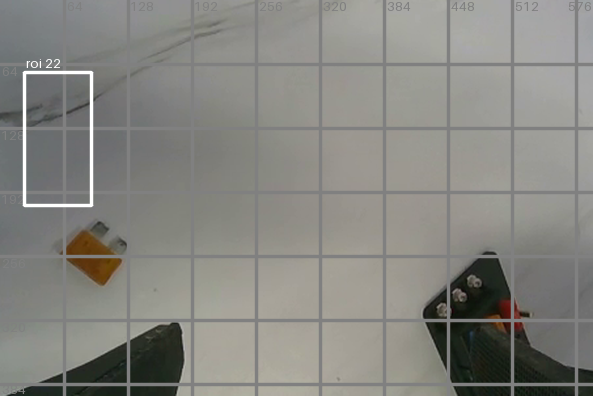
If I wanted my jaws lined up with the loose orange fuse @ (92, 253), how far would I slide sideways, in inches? Left by 3.2 inches.
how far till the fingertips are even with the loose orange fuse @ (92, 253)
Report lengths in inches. 1.8 inches.
